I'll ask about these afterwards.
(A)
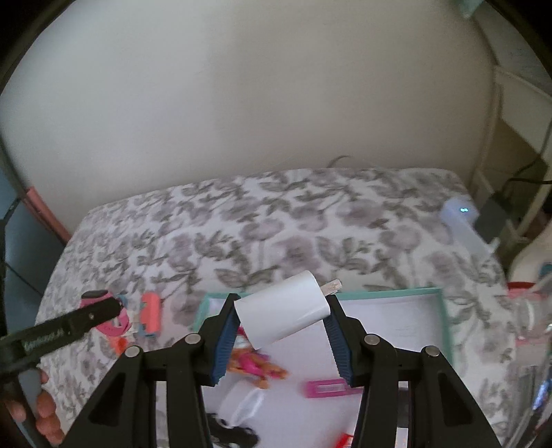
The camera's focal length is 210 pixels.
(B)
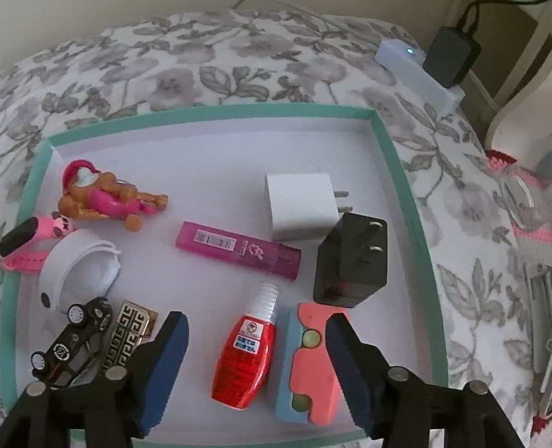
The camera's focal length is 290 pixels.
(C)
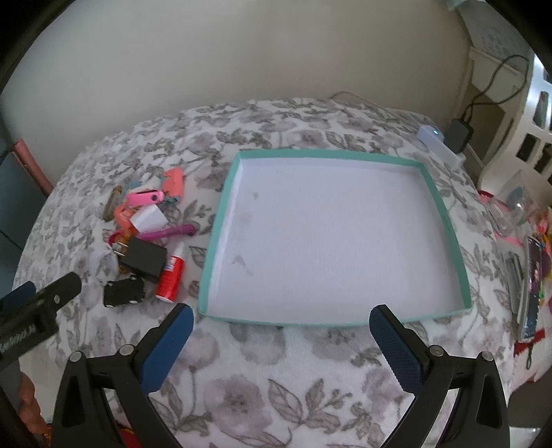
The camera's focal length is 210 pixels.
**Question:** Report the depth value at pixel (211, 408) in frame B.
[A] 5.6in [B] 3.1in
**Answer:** [A] 5.6in

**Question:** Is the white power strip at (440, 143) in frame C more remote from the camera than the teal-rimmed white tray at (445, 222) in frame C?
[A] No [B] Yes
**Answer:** [B] Yes

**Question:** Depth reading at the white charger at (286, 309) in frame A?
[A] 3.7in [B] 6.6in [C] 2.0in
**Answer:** [A] 3.7in

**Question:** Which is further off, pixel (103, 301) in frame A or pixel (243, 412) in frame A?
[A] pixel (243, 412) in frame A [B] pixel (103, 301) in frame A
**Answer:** [A] pixel (243, 412) in frame A

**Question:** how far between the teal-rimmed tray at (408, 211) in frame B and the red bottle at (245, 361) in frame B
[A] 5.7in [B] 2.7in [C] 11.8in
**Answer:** [A] 5.7in

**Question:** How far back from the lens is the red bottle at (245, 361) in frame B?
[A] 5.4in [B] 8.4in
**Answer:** [A] 5.4in

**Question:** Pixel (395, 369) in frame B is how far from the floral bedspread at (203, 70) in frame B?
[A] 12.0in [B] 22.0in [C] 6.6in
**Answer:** [A] 12.0in

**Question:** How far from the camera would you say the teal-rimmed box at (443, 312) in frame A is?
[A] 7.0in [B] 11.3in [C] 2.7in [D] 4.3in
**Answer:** [A] 7.0in

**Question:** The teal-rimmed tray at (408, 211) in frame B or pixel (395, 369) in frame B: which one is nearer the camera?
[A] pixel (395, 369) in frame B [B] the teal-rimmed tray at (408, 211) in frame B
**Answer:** [A] pixel (395, 369) in frame B

